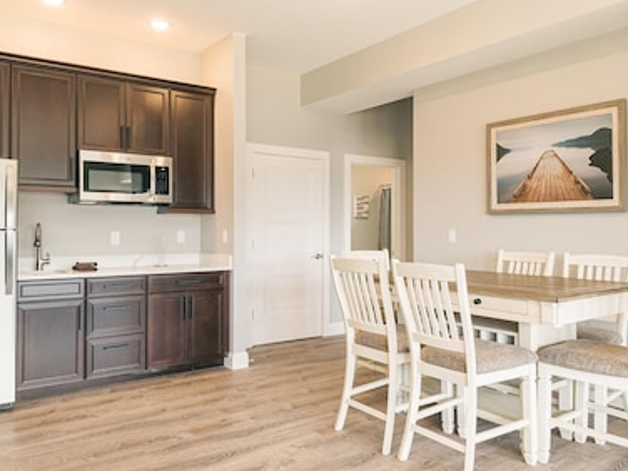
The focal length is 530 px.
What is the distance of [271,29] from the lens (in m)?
4.35

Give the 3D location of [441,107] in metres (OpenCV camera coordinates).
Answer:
(1.12, -1.11, 4.62)

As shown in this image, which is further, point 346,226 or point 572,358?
point 346,226

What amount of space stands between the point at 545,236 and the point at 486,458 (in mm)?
1823

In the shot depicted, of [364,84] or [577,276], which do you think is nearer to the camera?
[577,276]

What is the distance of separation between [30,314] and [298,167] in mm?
2903

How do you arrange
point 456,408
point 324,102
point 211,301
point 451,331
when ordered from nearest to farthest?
1. point 451,331
2. point 456,408
3. point 211,301
4. point 324,102

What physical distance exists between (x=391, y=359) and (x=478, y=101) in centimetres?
250

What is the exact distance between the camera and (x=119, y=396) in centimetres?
369

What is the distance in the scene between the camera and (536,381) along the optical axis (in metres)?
2.58

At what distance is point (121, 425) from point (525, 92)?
11.9ft

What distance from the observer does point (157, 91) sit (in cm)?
444

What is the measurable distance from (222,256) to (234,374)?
1022 mm

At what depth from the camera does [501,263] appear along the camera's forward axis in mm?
3789

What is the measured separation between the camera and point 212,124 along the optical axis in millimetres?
4745

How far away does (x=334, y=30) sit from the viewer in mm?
4337

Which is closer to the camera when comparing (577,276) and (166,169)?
(577,276)

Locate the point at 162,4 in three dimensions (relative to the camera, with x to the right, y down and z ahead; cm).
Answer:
(-111, -169, 391)

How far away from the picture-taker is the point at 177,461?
2630 millimetres

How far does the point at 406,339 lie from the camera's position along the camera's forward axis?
2900 mm

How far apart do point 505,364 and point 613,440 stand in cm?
60

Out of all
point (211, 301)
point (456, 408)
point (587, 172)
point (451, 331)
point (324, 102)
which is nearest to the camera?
point (451, 331)

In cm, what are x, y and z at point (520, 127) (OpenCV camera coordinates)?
(155, -81, 397)
